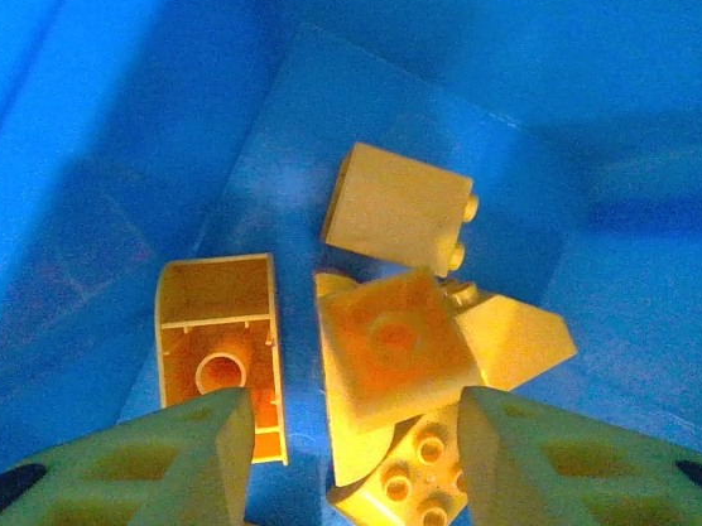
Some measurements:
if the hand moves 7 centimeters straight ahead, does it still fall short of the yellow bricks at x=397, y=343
No.
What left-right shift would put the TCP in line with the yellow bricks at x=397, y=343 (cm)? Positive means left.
-1.0
